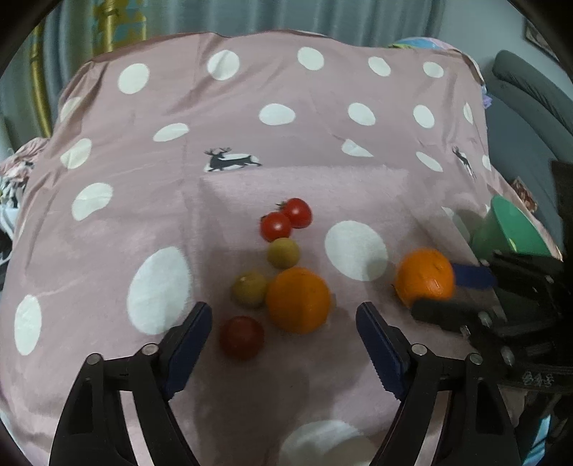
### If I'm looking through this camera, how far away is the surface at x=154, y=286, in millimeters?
about 145 millimeters

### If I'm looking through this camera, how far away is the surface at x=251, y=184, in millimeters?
about 218 millimeters

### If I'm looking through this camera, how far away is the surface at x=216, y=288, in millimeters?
about 153 millimeters

